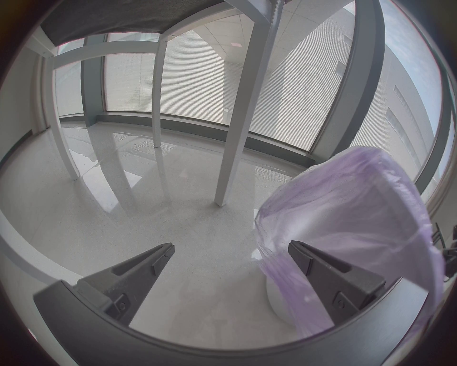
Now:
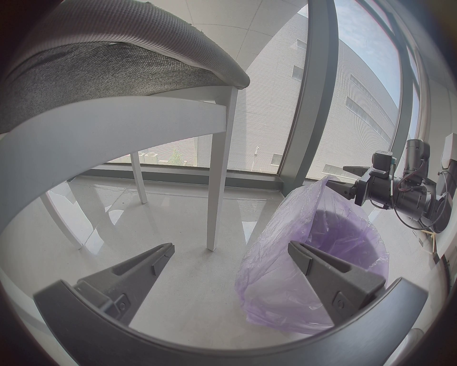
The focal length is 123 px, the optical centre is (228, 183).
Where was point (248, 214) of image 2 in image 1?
[270, 181]
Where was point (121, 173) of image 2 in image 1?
[140, 120]
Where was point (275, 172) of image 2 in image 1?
[307, 149]
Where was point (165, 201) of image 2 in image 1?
[180, 149]
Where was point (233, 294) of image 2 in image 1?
[233, 267]
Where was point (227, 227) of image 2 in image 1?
[243, 186]
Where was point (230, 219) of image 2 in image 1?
[249, 180]
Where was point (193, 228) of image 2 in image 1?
[204, 178]
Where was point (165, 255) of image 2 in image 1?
on the gripper
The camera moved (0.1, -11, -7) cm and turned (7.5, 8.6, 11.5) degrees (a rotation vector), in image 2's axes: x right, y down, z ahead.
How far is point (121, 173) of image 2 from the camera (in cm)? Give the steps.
Same point in image 1: (140, 120)
Lens distortion: too large to triangulate
Estimated depth ≈ 57.8 cm
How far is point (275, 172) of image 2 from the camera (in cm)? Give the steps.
Same point in image 1: (307, 149)
Lens distortion: too large to triangulate
Estimated depth ≈ 75.0 cm
